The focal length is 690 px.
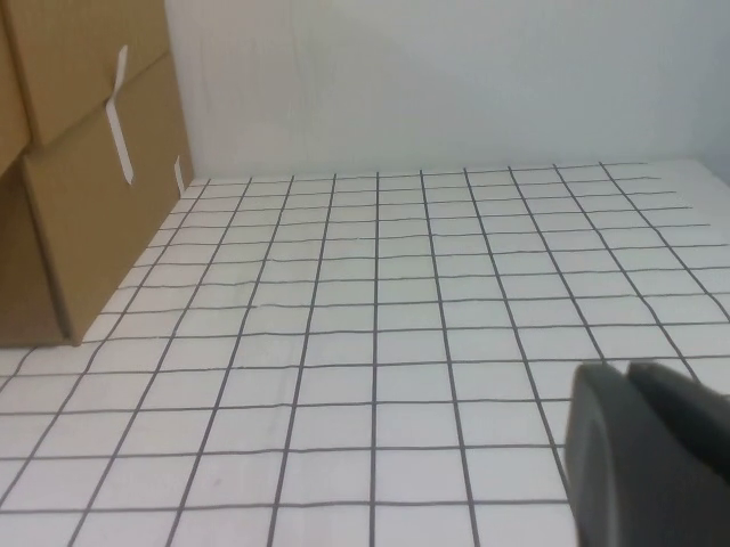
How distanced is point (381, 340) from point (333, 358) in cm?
3.5

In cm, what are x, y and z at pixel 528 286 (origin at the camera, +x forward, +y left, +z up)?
(48.8, -12.2, -0.4)

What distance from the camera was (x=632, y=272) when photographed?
498 mm

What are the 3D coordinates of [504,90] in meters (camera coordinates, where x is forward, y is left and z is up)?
(0.672, -0.145, 0.185)

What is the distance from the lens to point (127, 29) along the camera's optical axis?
53.9 centimetres

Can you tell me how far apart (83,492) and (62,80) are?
0.829ft

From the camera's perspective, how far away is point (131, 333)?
18.28 inches

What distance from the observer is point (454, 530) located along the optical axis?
0.303 metres

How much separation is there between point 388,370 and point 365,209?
0.830 ft

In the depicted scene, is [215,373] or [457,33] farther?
[457,33]

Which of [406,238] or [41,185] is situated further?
[406,238]

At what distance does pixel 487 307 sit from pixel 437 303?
0.034 m

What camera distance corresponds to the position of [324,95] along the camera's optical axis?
0.679m

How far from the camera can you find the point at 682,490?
7.0 cm

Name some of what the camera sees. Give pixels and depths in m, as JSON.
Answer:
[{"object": "pale wall", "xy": [434, 80], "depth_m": 0.669}]

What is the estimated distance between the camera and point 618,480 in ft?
0.240

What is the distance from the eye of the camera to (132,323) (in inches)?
18.75

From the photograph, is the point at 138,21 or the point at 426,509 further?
the point at 138,21
